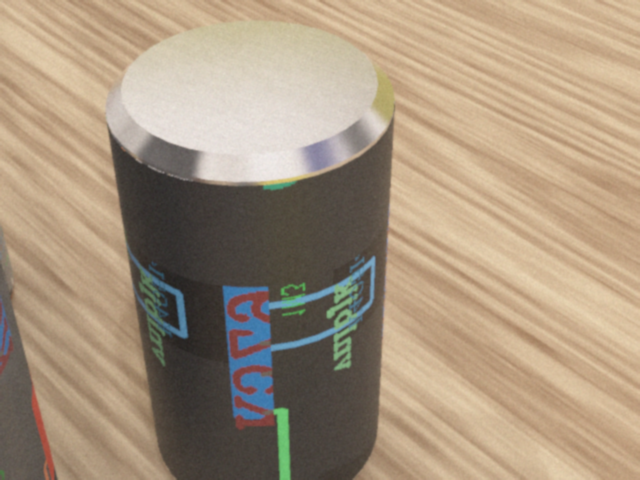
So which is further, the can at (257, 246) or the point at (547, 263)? The point at (547, 263) is farther.
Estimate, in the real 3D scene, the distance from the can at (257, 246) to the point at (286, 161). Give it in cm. My estimate is 2.1 centimetres.
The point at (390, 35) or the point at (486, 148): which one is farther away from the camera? The point at (390, 35) is more distant.
